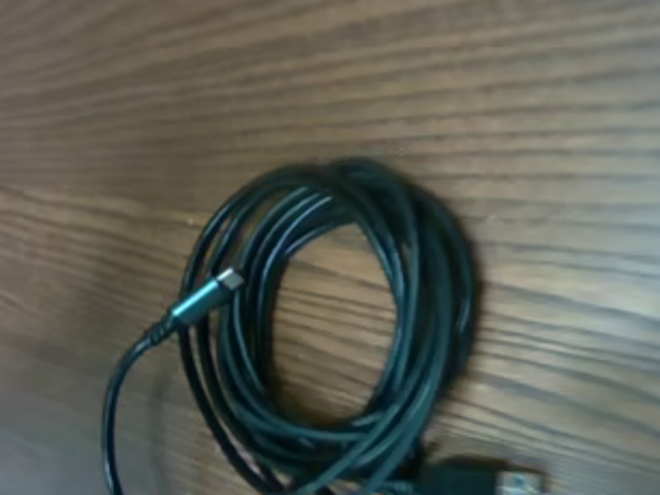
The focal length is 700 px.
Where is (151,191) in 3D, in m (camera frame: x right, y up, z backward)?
(-0.077, 0.024, -0.323)

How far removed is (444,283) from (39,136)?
0.240 metres

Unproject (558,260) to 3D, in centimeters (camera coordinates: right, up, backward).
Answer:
(7.3, -0.4, -21.5)

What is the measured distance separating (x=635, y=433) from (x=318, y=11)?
0.193 m

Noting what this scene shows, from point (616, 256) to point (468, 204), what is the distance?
5.3 cm

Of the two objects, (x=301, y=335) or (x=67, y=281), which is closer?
(x=301, y=335)

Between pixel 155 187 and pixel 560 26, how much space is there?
0.186 m

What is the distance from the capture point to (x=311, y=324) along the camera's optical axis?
26.8 centimetres

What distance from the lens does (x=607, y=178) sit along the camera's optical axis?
0.208 metres

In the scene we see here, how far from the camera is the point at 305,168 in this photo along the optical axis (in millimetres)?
267

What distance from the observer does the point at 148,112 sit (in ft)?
1.073

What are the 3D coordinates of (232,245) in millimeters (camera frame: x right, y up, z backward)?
(-38, 0, -289)

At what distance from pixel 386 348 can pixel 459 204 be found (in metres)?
0.058

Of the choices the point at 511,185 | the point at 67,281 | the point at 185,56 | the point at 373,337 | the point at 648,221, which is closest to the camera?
the point at 648,221

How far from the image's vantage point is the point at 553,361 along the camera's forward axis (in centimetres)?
21.3

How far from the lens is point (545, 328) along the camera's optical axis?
21.6cm

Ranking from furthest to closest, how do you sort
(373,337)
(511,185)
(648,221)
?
(373,337) > (511,185) > (648,221)

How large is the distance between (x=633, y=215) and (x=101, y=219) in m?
0.240

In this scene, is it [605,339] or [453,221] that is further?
[453,221]

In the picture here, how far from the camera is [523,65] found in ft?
0.744

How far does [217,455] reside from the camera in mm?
292

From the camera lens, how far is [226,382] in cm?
27.2

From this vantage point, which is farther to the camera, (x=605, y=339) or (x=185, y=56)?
(x=185, y=56)
